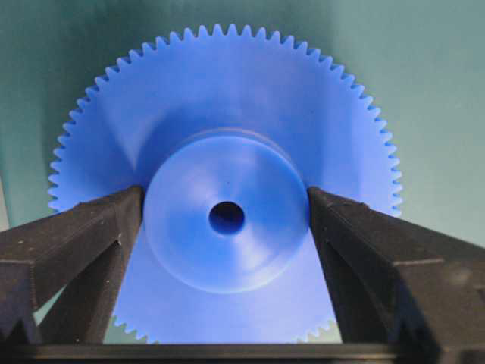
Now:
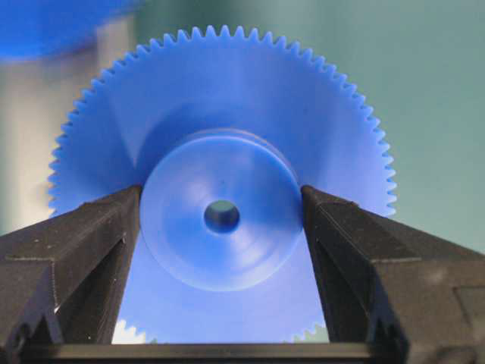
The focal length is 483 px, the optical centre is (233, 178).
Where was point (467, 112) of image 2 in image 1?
out of view
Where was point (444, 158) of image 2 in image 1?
[477, 137]
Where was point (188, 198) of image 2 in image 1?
moved
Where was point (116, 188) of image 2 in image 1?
moved
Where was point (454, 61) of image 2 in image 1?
out of view
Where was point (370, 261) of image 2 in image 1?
on the gripper
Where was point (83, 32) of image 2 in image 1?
out of view
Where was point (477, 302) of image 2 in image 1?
on the gripper
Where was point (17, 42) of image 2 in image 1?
out of view
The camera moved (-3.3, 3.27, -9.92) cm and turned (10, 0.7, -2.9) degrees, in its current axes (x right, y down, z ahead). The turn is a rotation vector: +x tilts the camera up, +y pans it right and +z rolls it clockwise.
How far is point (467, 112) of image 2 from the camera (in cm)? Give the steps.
Match in image 1: out of view, so can't triangulate
Depth by eye ≈ 28.1 cm
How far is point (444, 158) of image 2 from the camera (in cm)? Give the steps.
Match in image 1: (477, 137)
Lens distortion: small
Without the rotation = (477, 137) rotated by (-10, -0.7, 2.9) degrees = (470, 234)
Disparity in y = 234 - 158 = 76 px
Pixels from centre = 234 - 178 = 56 px
Depth = (focal length * move down - pixels from centre * move ahead) / disparity = (483 * 3.27 - 56 * (-9.92)) / 76 = (1579.41 - (-555.52)) / 76 = 2134.93 / 76 = 28.1 cm
